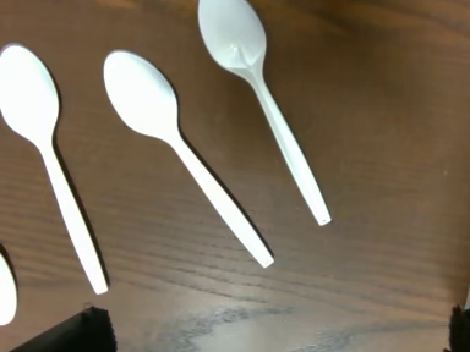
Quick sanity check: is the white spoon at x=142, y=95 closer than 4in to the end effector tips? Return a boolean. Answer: false
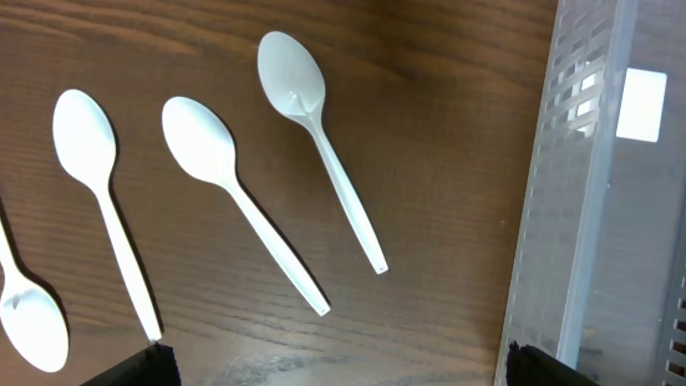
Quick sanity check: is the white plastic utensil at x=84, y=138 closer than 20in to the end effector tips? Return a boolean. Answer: true
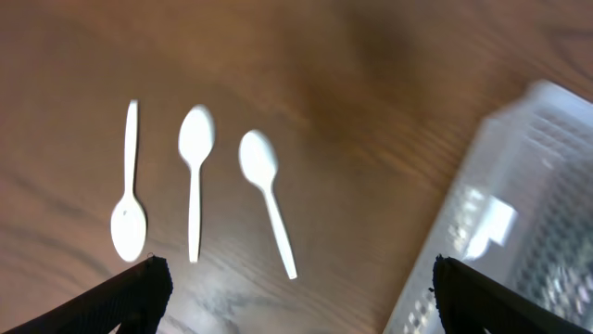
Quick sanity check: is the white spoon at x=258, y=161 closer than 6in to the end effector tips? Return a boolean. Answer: false
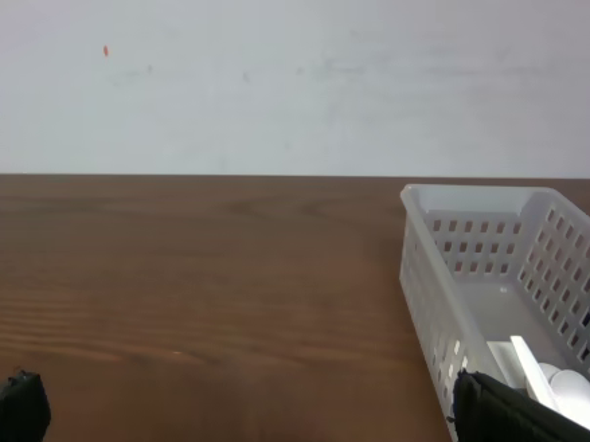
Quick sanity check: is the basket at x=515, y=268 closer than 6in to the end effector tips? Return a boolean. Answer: false
